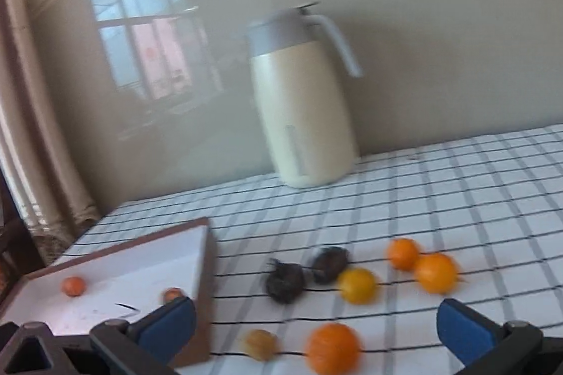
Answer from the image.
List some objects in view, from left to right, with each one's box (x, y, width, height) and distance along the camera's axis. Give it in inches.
- orange fruit: [61, 276, 25, 22], 16.8 in
- small brown fruit: [241, 329, 38, 33], 10.6 in
- cream thermos jug: [248, 8, 115, 180], 20.2 in
- dark purple fruit: [265, 260, 40, 45], 13.2 in
- dark purple fruit: [311, 246, 39, 39], 13.5 in
- orange fruit: [337, 268, 41, 37], 11.8 in
- orange fruit: [387, 238, 34, 33], 12.8 in
- orange fruit: [415, 253, 45, 42], 11.1 in

